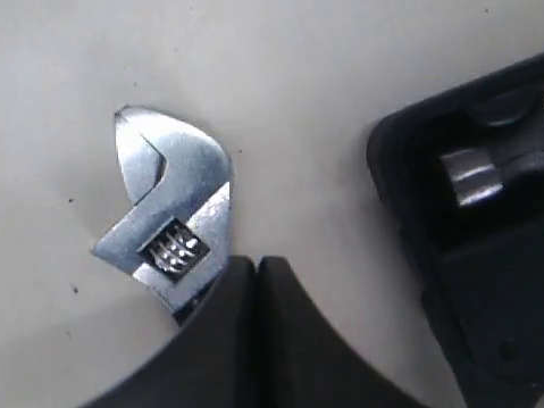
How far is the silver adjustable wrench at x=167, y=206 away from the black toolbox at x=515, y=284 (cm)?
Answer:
10.3 cm
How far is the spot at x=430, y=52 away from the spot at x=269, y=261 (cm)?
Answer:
10.0 cm
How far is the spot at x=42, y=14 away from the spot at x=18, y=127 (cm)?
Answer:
3.6 cm
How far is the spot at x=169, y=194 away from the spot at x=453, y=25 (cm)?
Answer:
10.5 cm
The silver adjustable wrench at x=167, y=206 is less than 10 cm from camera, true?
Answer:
no
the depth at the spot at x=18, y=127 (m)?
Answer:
0.169 m
